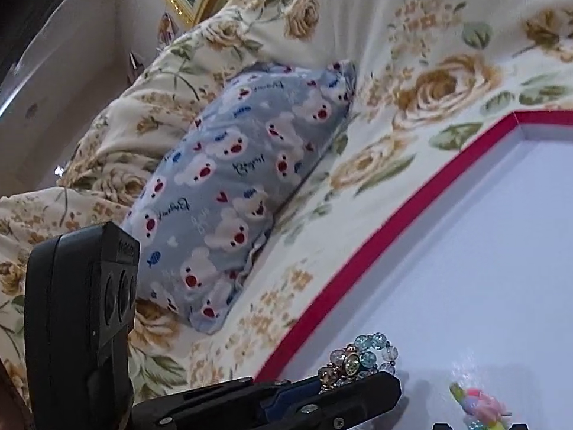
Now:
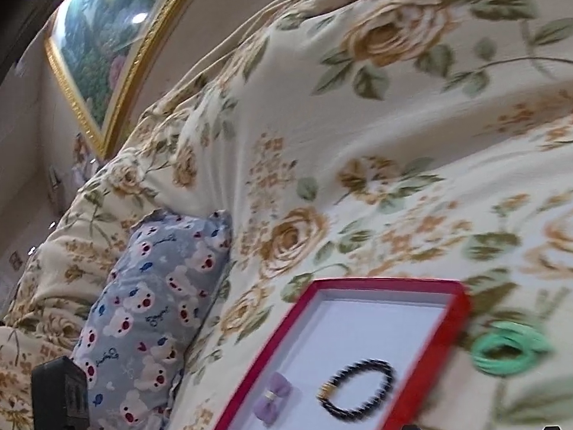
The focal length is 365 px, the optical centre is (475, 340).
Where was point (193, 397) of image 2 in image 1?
[282, 259]
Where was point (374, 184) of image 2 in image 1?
[569, 42]
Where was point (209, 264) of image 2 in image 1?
[323, 115]
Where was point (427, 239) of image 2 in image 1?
out of view
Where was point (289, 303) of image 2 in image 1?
[448, 150]
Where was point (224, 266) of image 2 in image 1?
[340, 120]
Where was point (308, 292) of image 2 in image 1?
[505, 124]
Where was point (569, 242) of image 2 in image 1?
out of view
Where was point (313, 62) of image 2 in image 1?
out of view
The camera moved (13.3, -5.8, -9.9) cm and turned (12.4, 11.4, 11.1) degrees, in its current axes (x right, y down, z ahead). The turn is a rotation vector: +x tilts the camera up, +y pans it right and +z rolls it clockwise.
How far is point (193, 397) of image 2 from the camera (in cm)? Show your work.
Same point in image 1: (282, 259)
Lens distortion: too large to triangulate
Depth by eye ≈ 47.1 cm
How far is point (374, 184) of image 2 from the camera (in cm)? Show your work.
Same point in image 1: (569, 42)
Lens distortion: too large to triangulate
Depth by eye ≈ 51.1 cm
